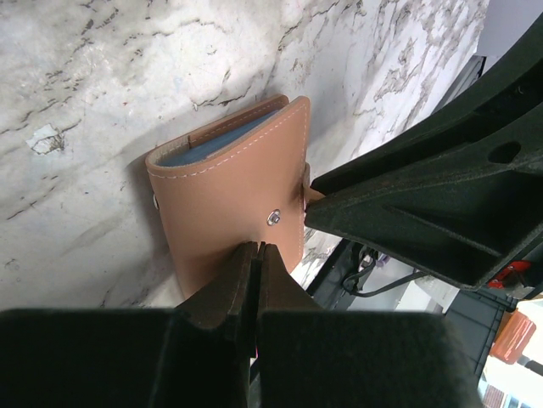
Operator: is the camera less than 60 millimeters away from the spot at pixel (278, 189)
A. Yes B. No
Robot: B.
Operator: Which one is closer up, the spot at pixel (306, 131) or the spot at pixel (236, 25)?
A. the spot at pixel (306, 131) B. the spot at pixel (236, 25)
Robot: B.
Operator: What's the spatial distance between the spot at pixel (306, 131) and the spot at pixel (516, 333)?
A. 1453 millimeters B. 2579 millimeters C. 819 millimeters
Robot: B.
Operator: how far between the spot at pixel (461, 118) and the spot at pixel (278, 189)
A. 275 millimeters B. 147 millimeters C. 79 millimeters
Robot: C.
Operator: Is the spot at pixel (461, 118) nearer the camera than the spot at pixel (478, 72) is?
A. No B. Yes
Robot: B.
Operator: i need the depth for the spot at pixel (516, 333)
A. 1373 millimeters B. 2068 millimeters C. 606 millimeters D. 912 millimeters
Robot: B.
